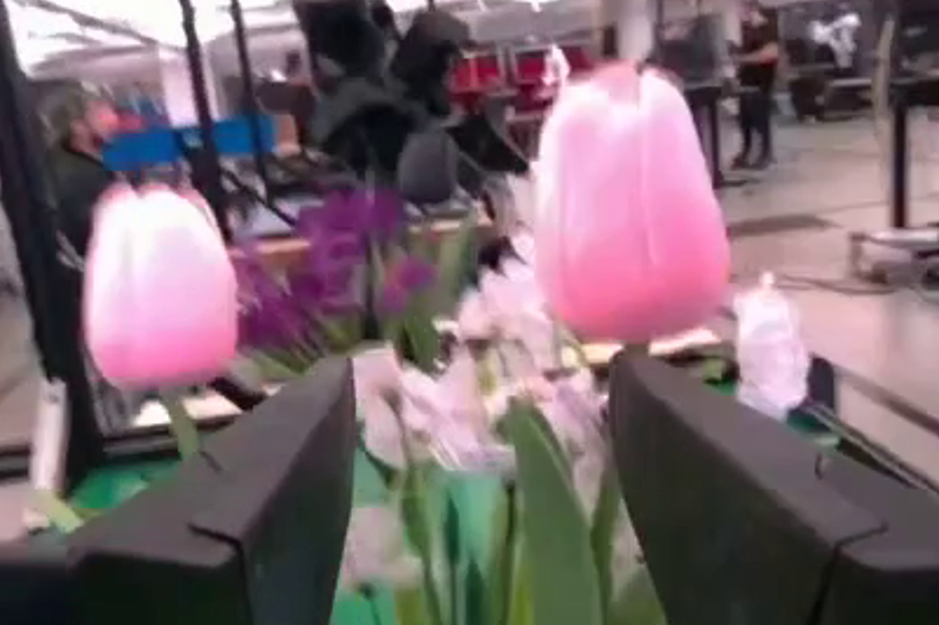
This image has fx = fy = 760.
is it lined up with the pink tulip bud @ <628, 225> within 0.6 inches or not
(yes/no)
No
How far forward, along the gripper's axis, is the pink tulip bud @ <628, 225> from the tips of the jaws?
0.9 inches
